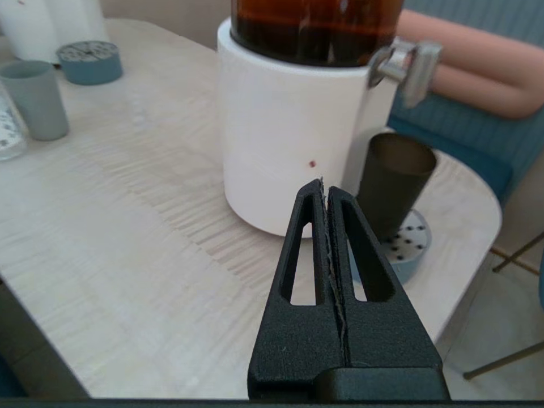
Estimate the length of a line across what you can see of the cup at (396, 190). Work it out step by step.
True size ≈ 6.6 cm
Endpoints: (363, 171), (416, 201)
Size in pixels = sqrt((416 - 363)^2 + (201 - 171)^2) = 61 px
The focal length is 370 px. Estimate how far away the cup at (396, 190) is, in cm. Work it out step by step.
Distance from the camera = focal length * true size / size in pixels = 370 * 6.6 / 61 = 40.0 cm
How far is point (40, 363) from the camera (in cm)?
102.7
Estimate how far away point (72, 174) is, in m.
0.573
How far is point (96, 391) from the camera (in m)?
0.343
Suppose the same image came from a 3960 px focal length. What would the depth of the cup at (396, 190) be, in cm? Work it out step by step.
Distance from the camera = focal length * true size / size in pixels = 3960 * 6.6 / 61 = 428.5 cm
